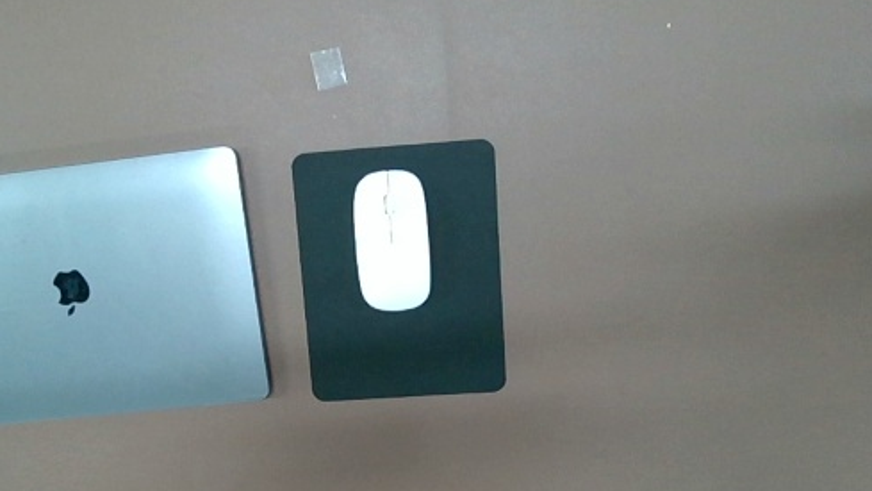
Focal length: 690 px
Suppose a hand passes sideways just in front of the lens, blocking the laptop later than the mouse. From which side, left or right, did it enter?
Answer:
Right.
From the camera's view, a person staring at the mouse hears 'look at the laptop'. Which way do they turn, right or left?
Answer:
Left.
